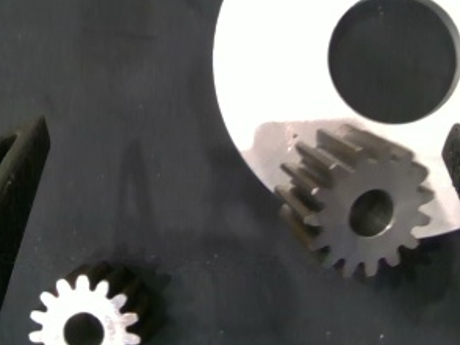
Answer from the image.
Operator: Tell me the width of the gear at (355, 196) in the real world. I need it in cm. Round it.
Robot: About 4 centimeters.
Operator: Give the depth of the gear at (355, 196) relative to the camera. I need it in cm. Round it.
Robot: About 15 centimeters.
